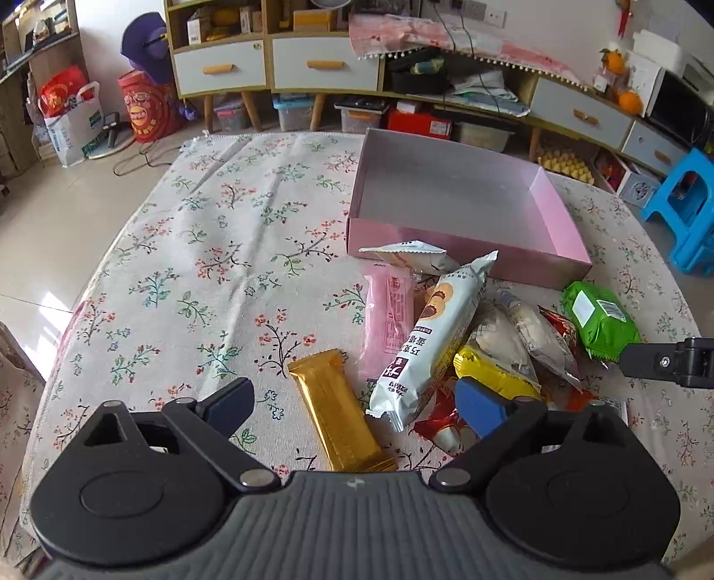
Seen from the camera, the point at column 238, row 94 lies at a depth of 104.0 centimeters.
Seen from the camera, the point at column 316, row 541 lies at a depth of 4.4 centimeters.
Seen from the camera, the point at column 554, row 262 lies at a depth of 27.7 centimeters.
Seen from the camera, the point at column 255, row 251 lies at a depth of 30.9 centimeters.
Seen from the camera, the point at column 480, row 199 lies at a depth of 38.5 centimeters.
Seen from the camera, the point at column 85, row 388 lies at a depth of 21.2 centimeters.
